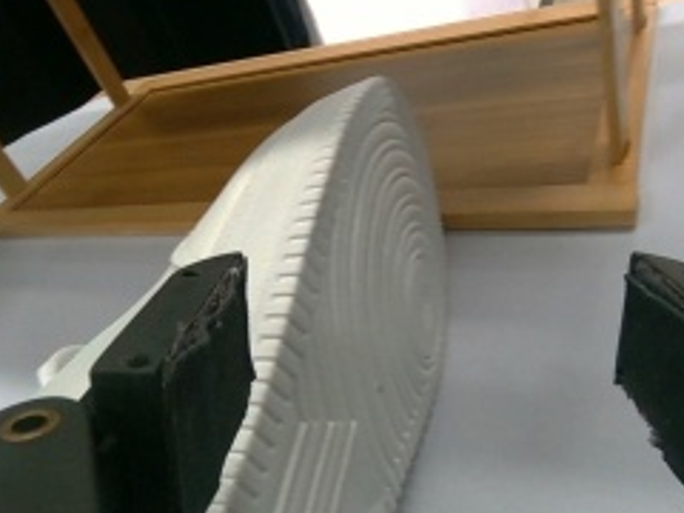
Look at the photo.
The actual distance between the spot at [15, 52] and the spot at [317, 454] is close to 1535 millimeters.
The spot at [343, 161] sits 171 millimeters from the camera.
The 3D distance between the spot at [676, 61] and the spot at [654, 505] comes to 263 millimeters.
The depth of the spot at [317, 454] is 143 millimeters.
The 3D distance between the spot at [343, 161] and the spot at [605, 215] comes to 140 millimeters.
